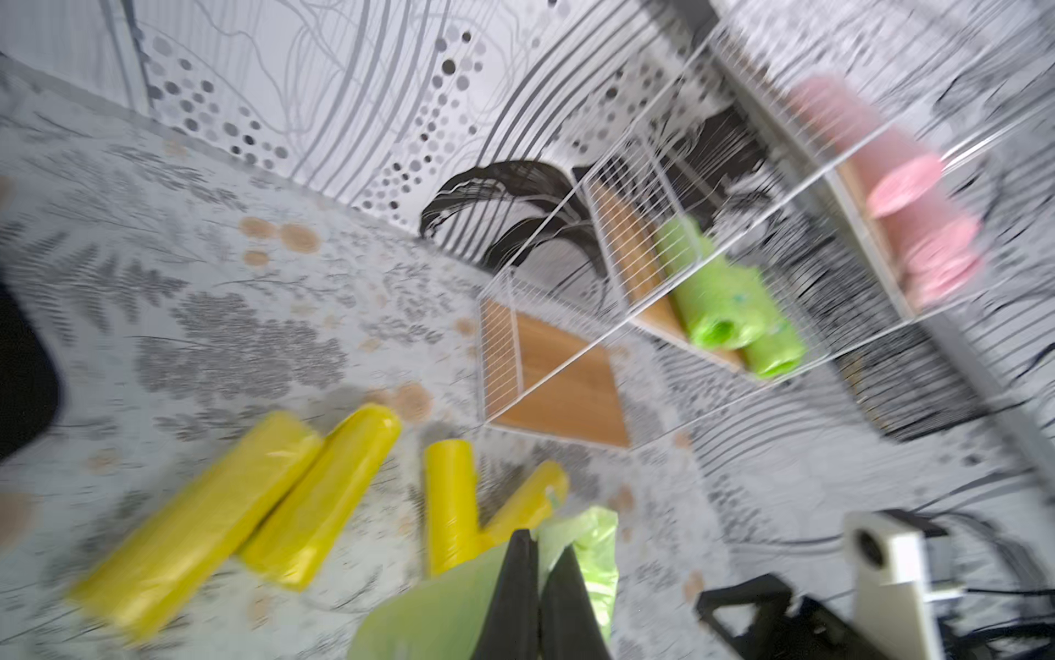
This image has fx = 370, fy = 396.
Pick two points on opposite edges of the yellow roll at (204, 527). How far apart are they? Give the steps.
Physical size ≈ 5.0 cm
Edge pixels: (176, 496), (229, 555)
Size in the image = √((229 - 176)² + (555 - 496)²) = 79 px
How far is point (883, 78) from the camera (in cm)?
51.5
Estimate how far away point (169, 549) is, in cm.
22.3
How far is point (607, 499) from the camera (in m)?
0.55
